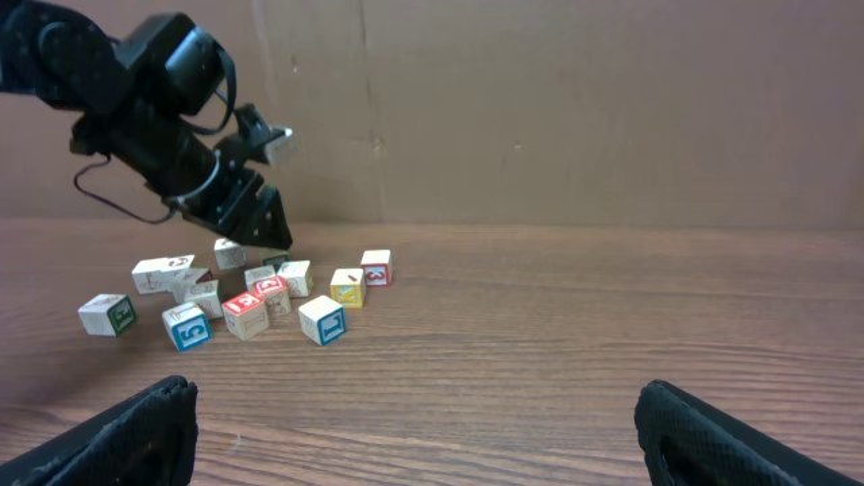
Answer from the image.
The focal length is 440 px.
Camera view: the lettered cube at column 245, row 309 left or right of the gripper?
left
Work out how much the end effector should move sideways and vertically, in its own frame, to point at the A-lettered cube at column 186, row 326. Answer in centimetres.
22.5 cm to the left / 16.7 cm down
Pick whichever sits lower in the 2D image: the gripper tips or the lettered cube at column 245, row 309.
the gripper tips
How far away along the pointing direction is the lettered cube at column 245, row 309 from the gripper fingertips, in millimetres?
270 mm
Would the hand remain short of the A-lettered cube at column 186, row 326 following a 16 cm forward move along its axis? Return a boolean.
true
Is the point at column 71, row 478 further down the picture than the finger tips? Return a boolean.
true
